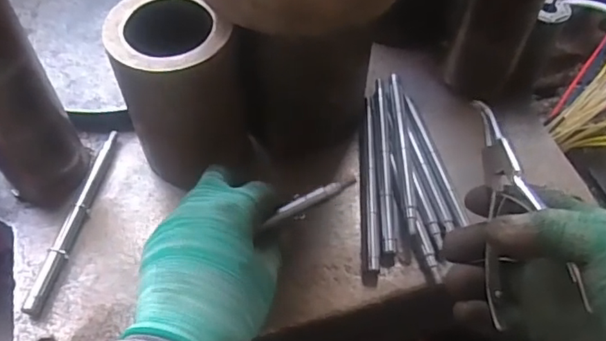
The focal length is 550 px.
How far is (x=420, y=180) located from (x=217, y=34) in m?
0.202

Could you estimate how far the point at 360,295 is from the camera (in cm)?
40.5

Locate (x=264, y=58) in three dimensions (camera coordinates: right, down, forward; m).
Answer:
(-0.029, -0.084, 0.410)

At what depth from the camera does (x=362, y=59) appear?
451 millimetres

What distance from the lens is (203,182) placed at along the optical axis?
38.2 cm

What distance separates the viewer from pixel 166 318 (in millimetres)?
319

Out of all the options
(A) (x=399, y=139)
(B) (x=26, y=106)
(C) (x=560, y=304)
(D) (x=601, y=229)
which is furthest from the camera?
(A) (x=399, y=139)

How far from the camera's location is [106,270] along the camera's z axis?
0.411 meters

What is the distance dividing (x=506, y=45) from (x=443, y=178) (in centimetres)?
12.7

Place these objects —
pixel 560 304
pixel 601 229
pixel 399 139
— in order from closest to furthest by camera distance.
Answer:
pixel 601 229
pixel 560 304
pixel 399 139

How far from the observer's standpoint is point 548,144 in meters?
0.486

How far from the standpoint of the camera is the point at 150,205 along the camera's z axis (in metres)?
0.446

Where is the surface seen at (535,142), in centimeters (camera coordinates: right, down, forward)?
(20.8, -2.5, 49.4)

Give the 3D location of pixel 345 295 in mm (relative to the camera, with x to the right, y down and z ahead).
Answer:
(31, 92, 403)

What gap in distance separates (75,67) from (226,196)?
0.244 metres

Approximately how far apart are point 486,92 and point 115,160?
1.111 feet

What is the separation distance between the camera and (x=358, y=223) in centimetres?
44.0

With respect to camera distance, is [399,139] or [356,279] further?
[399,139]

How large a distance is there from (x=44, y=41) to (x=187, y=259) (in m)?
0.321

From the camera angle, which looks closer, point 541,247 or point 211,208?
point 541,247

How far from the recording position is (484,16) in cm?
45.6

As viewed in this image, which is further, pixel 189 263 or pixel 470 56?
pixel 470 56

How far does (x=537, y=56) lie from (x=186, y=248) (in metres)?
0.370
